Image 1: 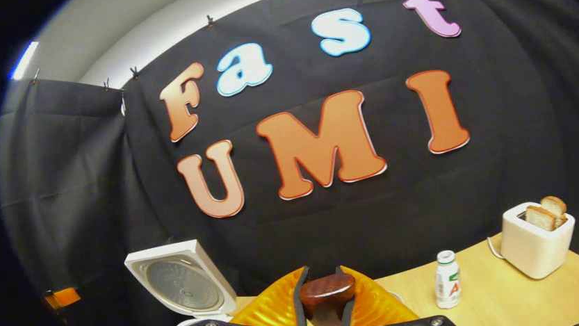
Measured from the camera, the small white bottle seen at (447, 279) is 30.1 centimeters away.
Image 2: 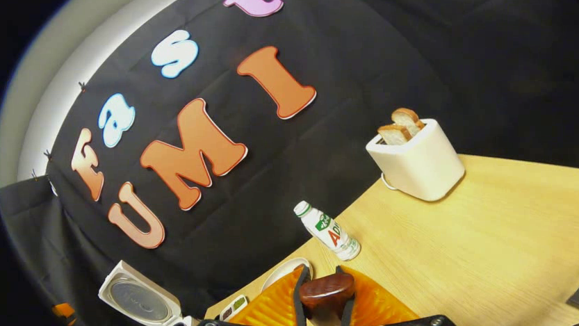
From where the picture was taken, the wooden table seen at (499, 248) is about 17.3 centimeters away.
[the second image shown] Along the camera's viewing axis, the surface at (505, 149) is 54.6 centimeters out.
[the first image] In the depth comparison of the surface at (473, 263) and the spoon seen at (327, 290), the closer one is the spoon seen at (327, 290).
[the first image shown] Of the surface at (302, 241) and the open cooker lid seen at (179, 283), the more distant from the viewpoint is the surface at (302, 241).
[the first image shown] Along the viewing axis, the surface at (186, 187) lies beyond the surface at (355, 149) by 26.1 centimeters.
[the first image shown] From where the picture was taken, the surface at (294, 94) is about 70.9 centimeters away.
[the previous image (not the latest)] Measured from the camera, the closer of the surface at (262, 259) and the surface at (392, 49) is the surface at (392, 49).
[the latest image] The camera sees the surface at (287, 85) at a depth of 72.4 centimeters.
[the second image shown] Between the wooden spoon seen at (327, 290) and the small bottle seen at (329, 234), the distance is 34.2 centimeters.
